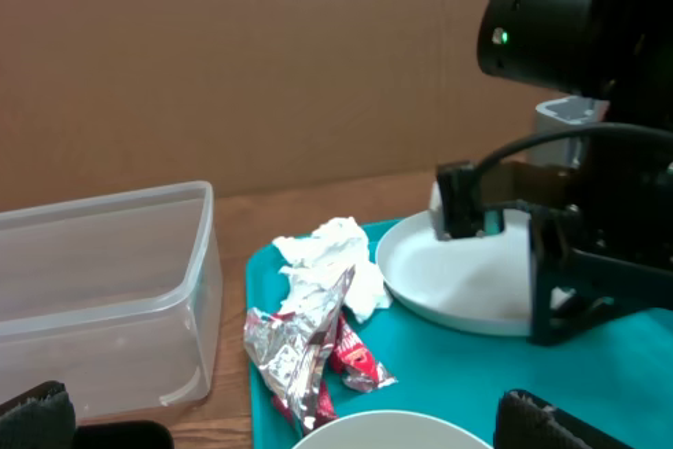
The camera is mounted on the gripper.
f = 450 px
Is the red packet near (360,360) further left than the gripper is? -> no
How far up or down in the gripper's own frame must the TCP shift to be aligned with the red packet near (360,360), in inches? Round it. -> Move 5 inches down.
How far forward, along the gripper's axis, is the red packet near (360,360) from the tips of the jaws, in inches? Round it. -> The red packet near (360,360): 7 inches.
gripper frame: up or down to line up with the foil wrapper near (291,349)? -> Move the gripper down.
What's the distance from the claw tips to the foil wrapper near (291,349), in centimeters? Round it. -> roughly 19 centimeters
